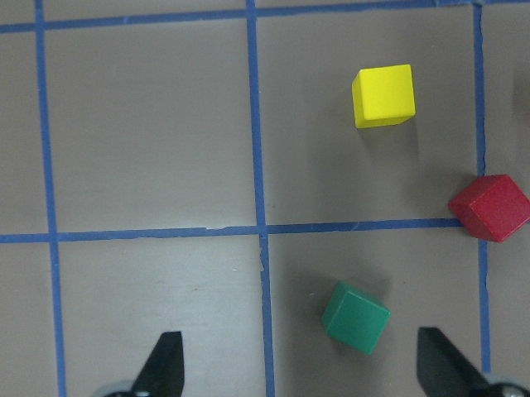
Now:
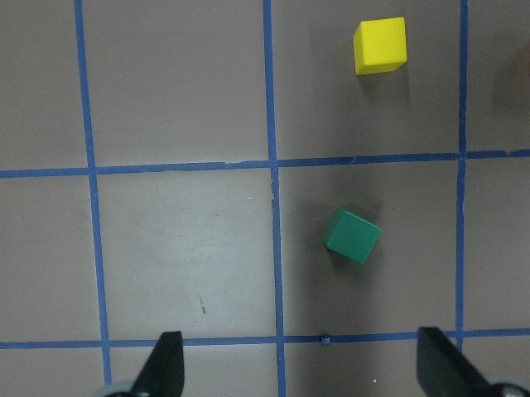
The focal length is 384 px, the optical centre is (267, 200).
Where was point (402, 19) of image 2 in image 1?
[408, 66]
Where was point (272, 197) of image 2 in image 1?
[261, 268]
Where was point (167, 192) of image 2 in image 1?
[139, 262]
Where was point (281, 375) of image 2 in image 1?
out of view
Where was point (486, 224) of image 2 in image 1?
[515, 301]
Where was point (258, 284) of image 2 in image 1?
[245, 372]
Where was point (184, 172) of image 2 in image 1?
[158, 239]
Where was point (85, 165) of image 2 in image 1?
[45, 231]
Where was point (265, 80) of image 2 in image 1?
[252, 135]
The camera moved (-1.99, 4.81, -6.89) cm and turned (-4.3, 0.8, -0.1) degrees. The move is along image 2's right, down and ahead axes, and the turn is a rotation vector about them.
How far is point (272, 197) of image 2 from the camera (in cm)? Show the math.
Match in image 1: (261, 268)
Lens distortion: small
Without the rotation = (261, 268) rotated by (4.3, -0.8, 0.1) degrees = (256, 239)
Disparity in y = 239 - 197 = 42 px
Pixels from centre = 239 - 200 = 39 px
Depth = (focal length × move down - pixels from centre × move ahead) / disparity = (384 × 4.81 - 39 × (-6.89)) / 42 = (1847.04 - (-268.71)) / 42 = 2115.75 / 42 = 50.4 cm
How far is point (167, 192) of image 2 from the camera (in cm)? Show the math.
Match in image 1: (139, 262)
Lens distortion: small
Without the rotation = (139, 262) rotated by (4.3, -0.8, 0.1) degrees = (134, 233)
Disparity in y = 233 - 192 = 41 px
Pixels from centre = 233 - 200 = 33 px
Depth = (focal length × move down - pixels from centre × move ahead) / disparity = (384 × 4.81 - 33 × (-6.89)) / 41 = (1847.04 - (-227.37)) / 41 = 2074.41 / 41 = 50.6 cm
